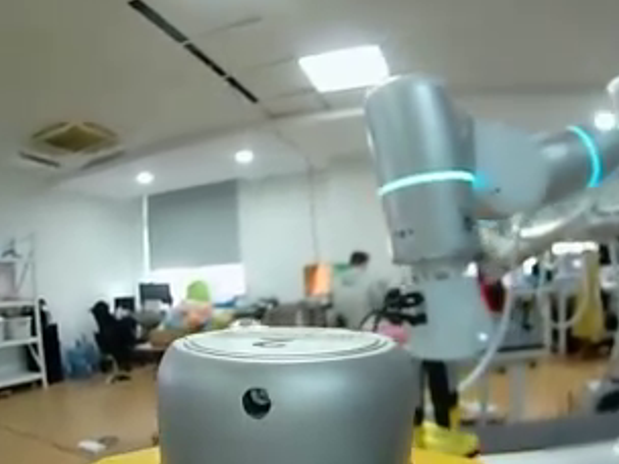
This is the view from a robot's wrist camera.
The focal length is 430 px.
Query: Is the surface at [412, 202] located more distant from the camera compared to the surface at [104, 300]?
Result: No
Query: The surface at [100, 143] — depth? A rough figure will do.
Result: 4.1 metres or so.
Query: please estimate depth for the surface at [265, 68]
A rough figure will do.
Result: It's 3.1 metres away.
Query: Say which is more distant from the camera: the surface at [62, 338] or the surface at [265, 39].
Result: The surface at [62, 338] is more distant.
Query: distance camera the surface at [579, 281]
A rough figure will do.
Result: It's about 4.1 metres away.
